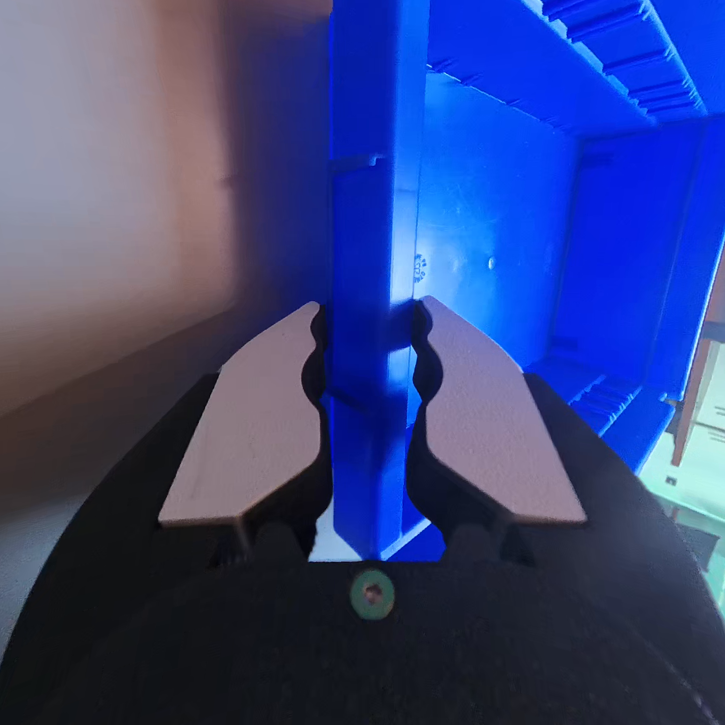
Which has the lower depth value, the spot at pixel column 423, row 443 or the blue bin wall @ column 370, row 125?
spot at pixel column 423, row 443
What is the distance between the spot at pixel column 451, row 484 and the blue bin wall @ column 370, row 125, measured point to point? Answer in cm. Just the number.
9.3
Looking at this photo, what's the depth of the spot at pixel column 206, row 372? Answer in cm. Just the number.
13.4
Pick the nearer of the spot at pixel column 451, row 484 and the spot at pixel column 700, row 556.
spot at pixel column 451, row 484
Going by depth from the camera, is the spot at pixel column 269, row 409 the nearer one relative to the spot at pixel column 664, row 315? (yes/no)
Yes
